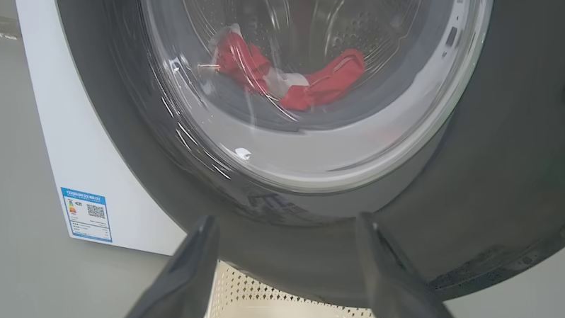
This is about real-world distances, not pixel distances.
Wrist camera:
Question: Between point x=49, y=246 and point x=18, y=234, what's the distance?
Answer: 6.7 cm.

Question: Can you measure point x=44, y=100 to point x=54, y=278?
Answer: 30.2 cm.

Question: How far away from the viewer does point x=49, y=246 sit?
Answer: 58.8 cm.

Question: I need the actual distance from point x=13, y=302 to point x=144, y=200, not the on-screen one.
Answer: 24.8 cm.

Question: Where along the depth axis is point x=144, y=200, counting from the camera?
Answer: 52.0 cm.

